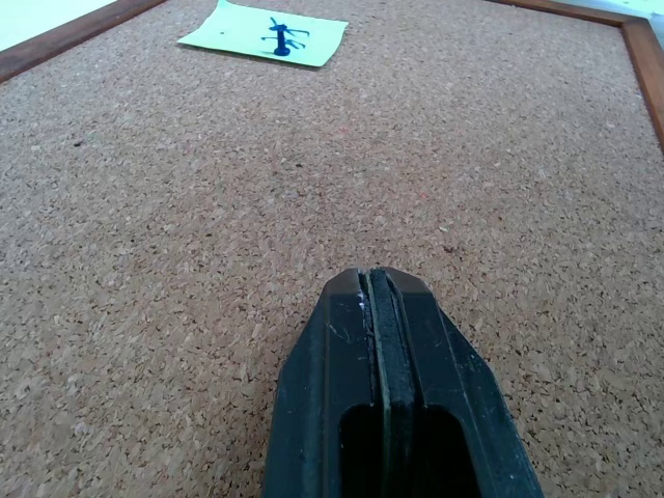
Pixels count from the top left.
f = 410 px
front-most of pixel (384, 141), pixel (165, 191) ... pixel (165, 191)
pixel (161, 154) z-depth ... 14.3 centimeters
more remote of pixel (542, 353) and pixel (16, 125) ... pixel (16, 125)
